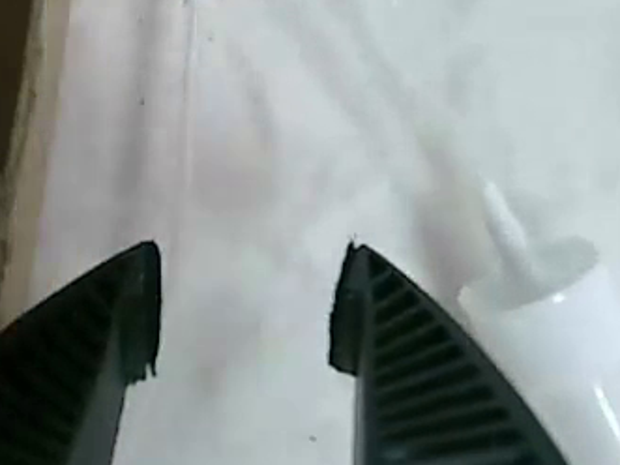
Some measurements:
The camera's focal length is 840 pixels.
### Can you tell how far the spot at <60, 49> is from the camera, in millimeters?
Estimated at 142 millimeters.

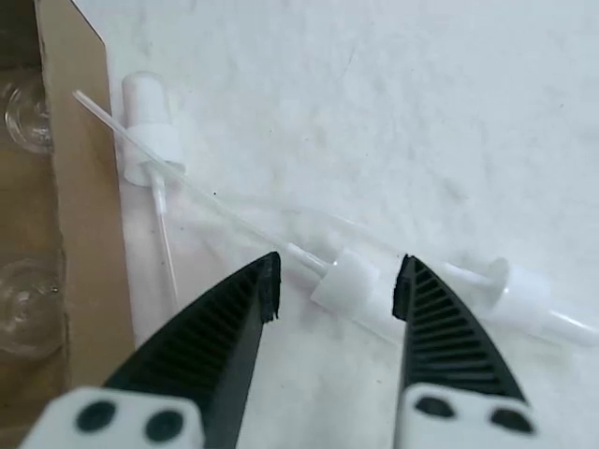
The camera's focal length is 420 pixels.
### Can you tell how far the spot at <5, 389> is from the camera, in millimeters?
Estimated at 162 millimeters.

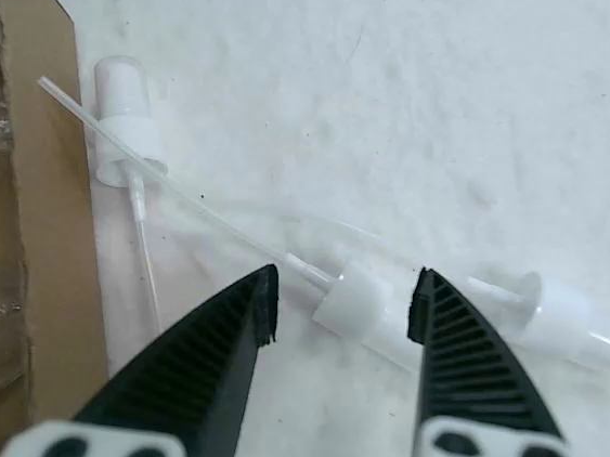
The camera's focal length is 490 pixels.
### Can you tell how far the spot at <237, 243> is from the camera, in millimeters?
Estimated at 178 millimeters.

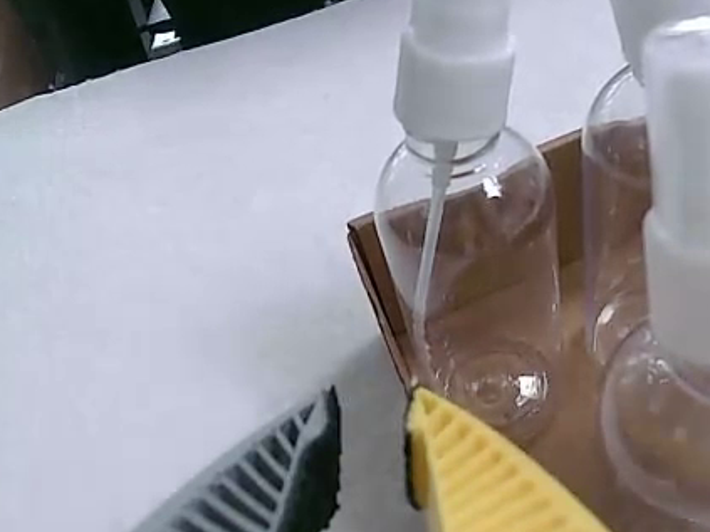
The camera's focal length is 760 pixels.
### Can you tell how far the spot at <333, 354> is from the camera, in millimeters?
Estimated at 255 millimeters.

